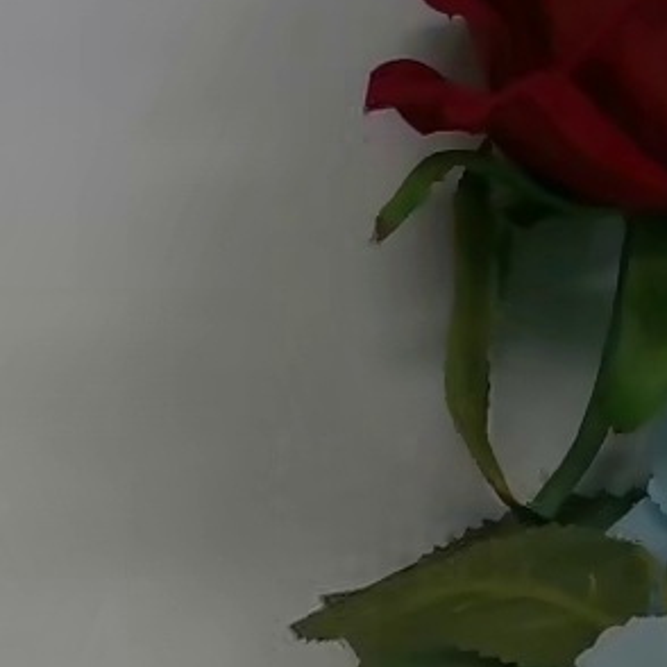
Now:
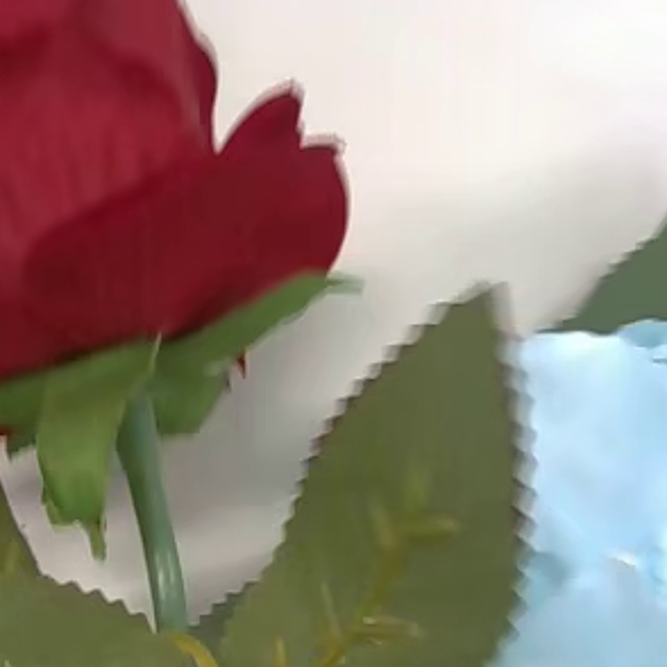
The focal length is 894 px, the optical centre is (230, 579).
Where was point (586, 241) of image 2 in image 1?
out of view
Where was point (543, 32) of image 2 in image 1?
out of view
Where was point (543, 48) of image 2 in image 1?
out of view
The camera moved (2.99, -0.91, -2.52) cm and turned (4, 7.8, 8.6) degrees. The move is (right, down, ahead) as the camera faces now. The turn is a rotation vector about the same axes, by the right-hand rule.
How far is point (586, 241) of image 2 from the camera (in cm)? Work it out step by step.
Match in image 1: out of view, so can't triangulate
Estimated depth ≈ 21.3 cm
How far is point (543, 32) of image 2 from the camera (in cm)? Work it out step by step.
Match in image 1: out of view, so can't triangulate
Estimated depth ≈ 21.0 cm
